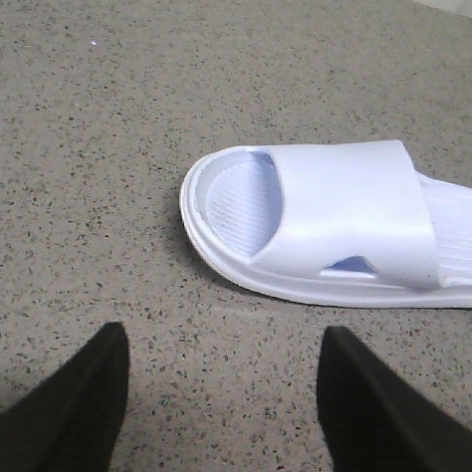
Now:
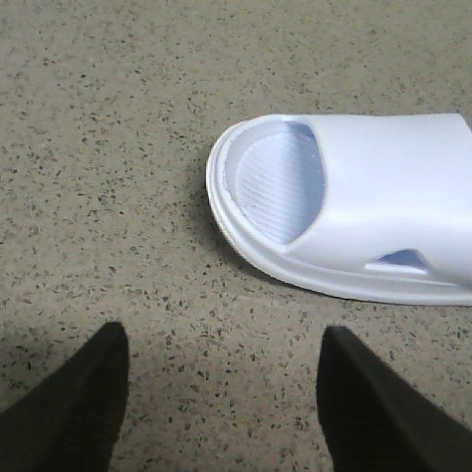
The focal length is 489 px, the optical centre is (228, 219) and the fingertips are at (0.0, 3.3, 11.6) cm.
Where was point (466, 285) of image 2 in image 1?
[411, 287]
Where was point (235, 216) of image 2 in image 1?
[205, 233]
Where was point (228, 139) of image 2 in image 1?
[198, 169]
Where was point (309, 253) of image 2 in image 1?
[271, 263]
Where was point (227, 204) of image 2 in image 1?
[198, 224]
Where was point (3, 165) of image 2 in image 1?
[1, 198]
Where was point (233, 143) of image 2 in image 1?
[203, 171]
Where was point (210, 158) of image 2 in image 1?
[183, 185]
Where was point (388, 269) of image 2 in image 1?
[341, 275]
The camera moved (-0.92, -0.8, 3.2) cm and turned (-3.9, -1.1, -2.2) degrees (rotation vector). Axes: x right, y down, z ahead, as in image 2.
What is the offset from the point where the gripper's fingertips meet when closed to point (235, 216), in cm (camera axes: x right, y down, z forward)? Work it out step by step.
Same point in image 1: (205, 233)
Lens distortion: small
Corrected for the turn = (205, 233) rotated by (3.9, 1.1, 2.2) degrees = (215, 199)
Disparity in x = 215 - 235 = -20 px
Pixels from centre = 215 - 228 = -13 px
Depth = (focal length * move right - pixels from centre * move ahead) / disparity = (489 * (-0.92) - (-13) * 3.2) / (-20) = (-449.88 - (-41.6)) / (-20) = -408.28 / (-20) = 20.4 cm
Right of the camera = (x - centre x) * depth / focal length = (235 - 228) * 20.4 / 489 = 0.3 cm
Down from the camera = (y - centre y) * depth / focal length = (216 - 219) * 20.4 / 489 = -0.1 cm
Offset = (right, down, depth) - fingertips = (0.3, -0.1, 20.4) - (0.0, 3.3, 11.6) = (0.3, -3.4, 8.8) cm
Is that point where the fingertips would close? no
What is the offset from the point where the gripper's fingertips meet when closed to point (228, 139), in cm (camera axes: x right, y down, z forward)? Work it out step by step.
Same point in image 1: (198, 169)
Lens distortion: small
Corrected for the turn = (198, 169) rotated by (3.9, 1.1, 2.2) degrees = (210, 134)
Disparity in x = 210 - 228 = -18 px
Pixels from centre = 210 - 228 = -18 px
Depth = (focal length * move right - pixels from centre * move ahead) / disparity = (489 * (-0.92) - (-18) * 3.2) / (-18) = (-449.88 - (-57.6)) / (-18) = -392.28 / (-18) = 21.8 cm
Right of the camera = (x - centre x) * depth / focal length = (228 - 228) * 21.8 / 489 = 0.0 cm
Down from the camera = (y - centre y) * depth / focal length = (139 - 219) * 21.8 / 489 = -3.6 cm
Offset = (right, down, depth) - fingertips = (0.0, -3.6, 21.8) - (0.0, 3.3, 11.6) = (0.0, -6.9, 10.2) cm
Is that point where the fingertips would close? no
